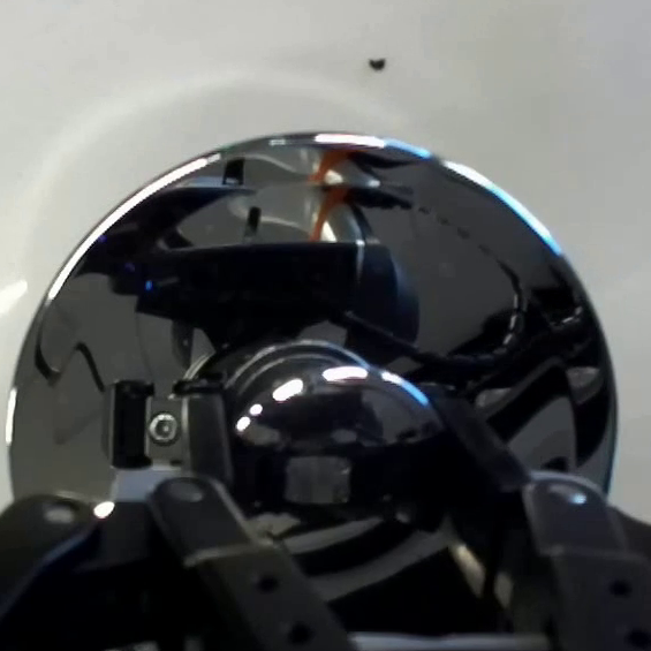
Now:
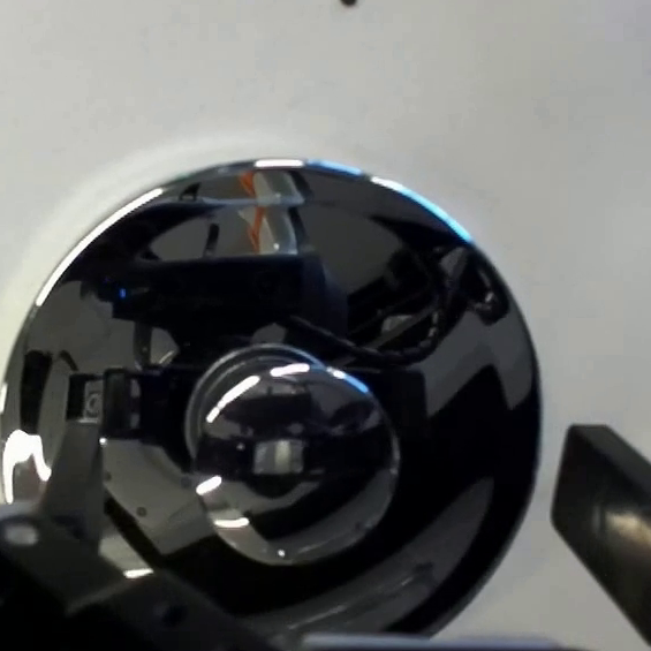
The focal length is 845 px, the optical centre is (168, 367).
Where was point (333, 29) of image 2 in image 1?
[360, 85]
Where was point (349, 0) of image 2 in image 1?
[378, 64]
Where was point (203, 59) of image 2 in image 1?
[240, 112]
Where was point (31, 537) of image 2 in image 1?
on the gripper
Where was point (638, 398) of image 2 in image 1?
hidden
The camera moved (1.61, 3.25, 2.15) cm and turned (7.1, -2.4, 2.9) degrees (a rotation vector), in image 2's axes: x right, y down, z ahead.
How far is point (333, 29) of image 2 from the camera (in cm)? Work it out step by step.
Match in image 1: (360, 85)
Lens distortion: small
Corrected for the turn = (360, 85) rotated by (-7.1, 2.4, -2.9) degrees = (379, 185)
Disparity in y = 185 - 29 = 156 px
Pixels from centre = 185 - 367 = -182 px
Depth = (focal length * move down - pixels from centre * move ahead) / disparity = (845 * 3.25 - (-182) * 2.15) / 156 = (2746.25 - (-391.3)) / 156 = 3137.55 / 156 = 20.1 cm
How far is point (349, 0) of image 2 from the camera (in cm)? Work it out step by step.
Match in image 1: (378, 64)
Lens distortion: small
Corrected for the turn = (378, 64) rotated by (-7.1, 2.4, -2.9) degrees = (395, 164)
Disparity in y = 164 - 0 = 164 px
Pixels from centre = 164 - 367 = -203 px
Depth = (focal length * move down - pixels from centre * move ahead) / disparity = (845 * 3.25 - (-203) * 2.15) / 164 = (2746.25 - (-436.45)) / 164 = 3182.7 / 164 = 19.4 cm
